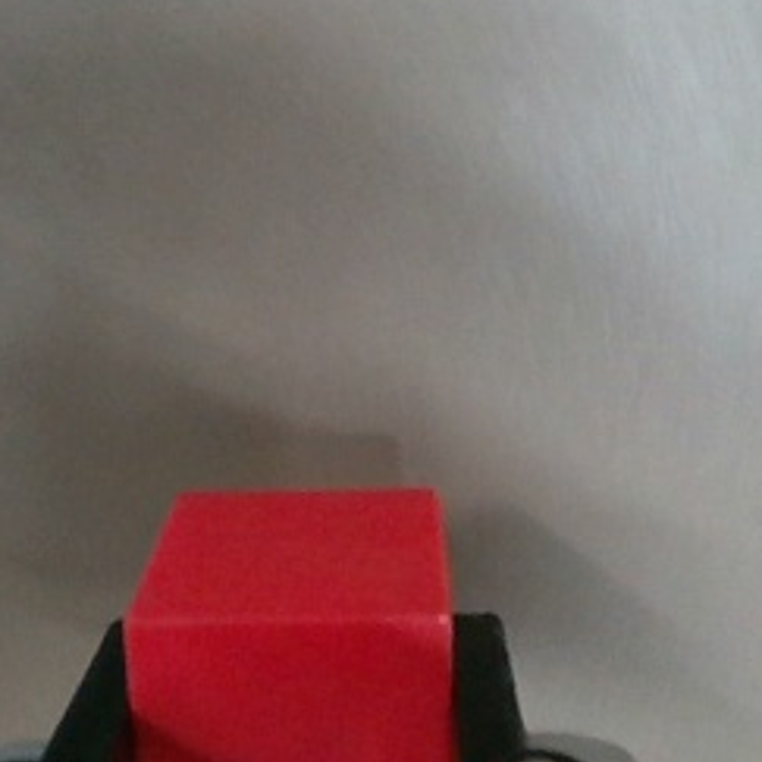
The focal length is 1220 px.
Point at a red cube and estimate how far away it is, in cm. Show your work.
Position in the image: (290, 625)
Opposite edges: (131, 697), (450, 689)
Span in pixels = sqrt((450 - 131)**2 + (697 - 689)**2) = 319 px
Physical span ~ 3.4 cm
Depth = focal length * physical span / span in pixels = 1220 * 3.4 / 319 = 13.0 cm
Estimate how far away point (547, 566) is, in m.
0.174
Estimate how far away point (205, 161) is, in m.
0.166
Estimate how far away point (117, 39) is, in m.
0.163
